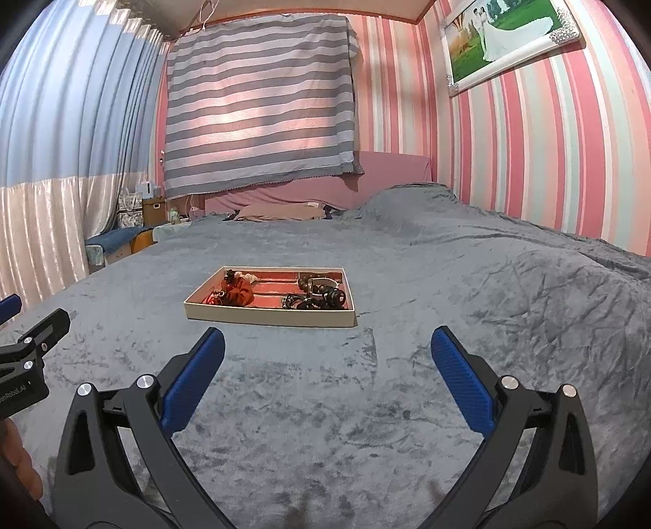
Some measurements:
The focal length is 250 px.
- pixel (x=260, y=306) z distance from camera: 51.4 cm
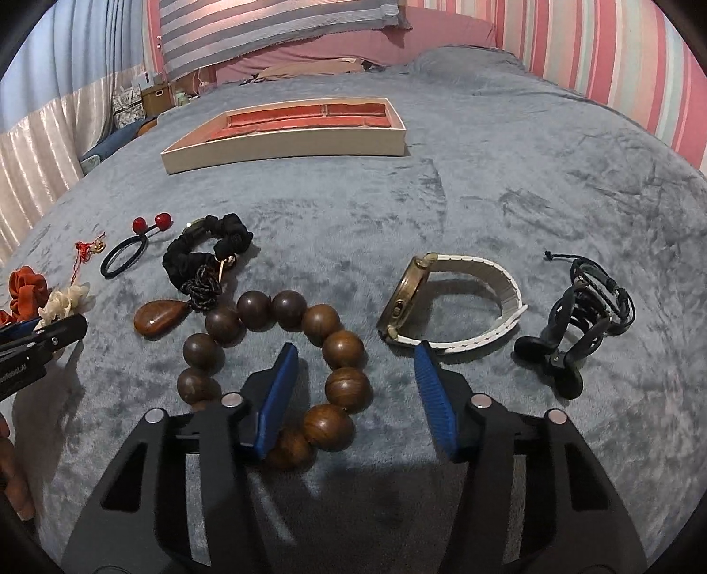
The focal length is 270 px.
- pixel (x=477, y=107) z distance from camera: 51.3 cm
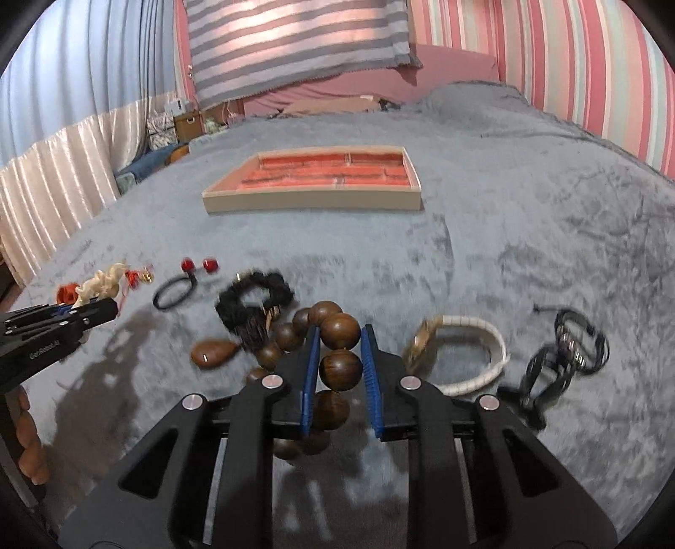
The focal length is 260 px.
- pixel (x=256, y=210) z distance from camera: 37.1 cm
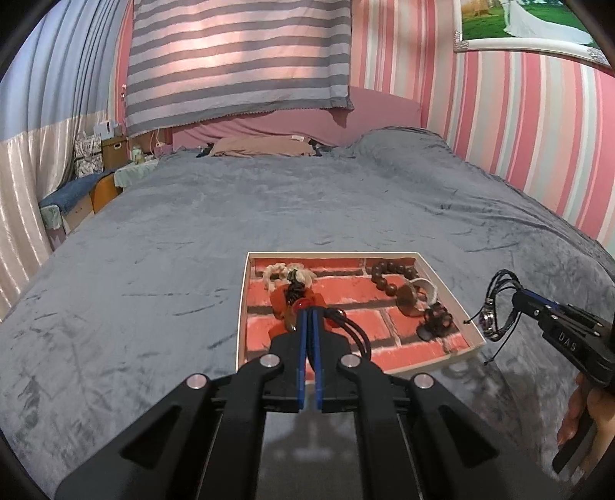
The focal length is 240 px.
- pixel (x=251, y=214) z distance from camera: 60.6 cm
